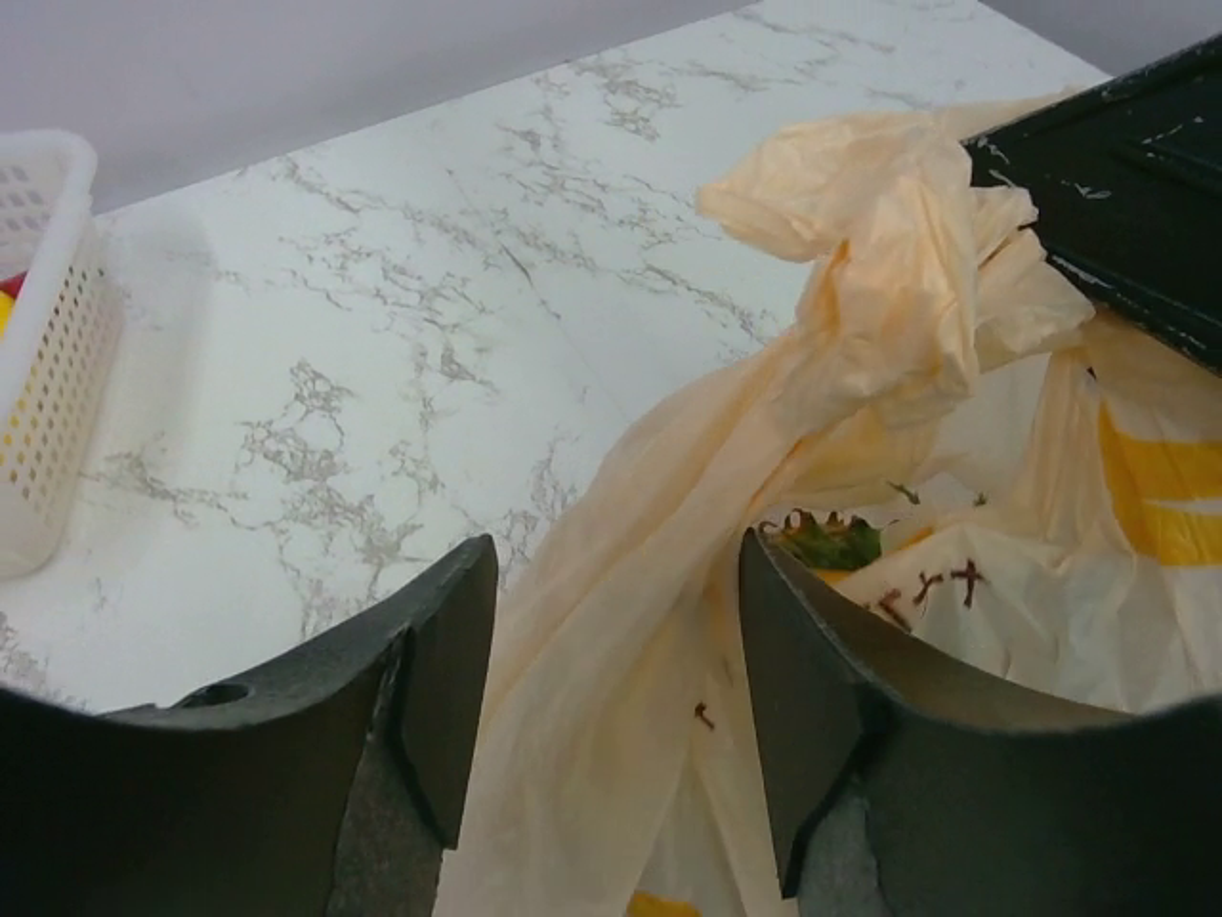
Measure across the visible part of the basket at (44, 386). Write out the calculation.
Physical size ≈ 22.4 cm
Edges: (60, 132), (60, 537)
Size in the image = 537 - 132 = 405 px
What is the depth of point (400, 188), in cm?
54.8
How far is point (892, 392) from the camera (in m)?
0.121
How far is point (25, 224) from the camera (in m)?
0.440
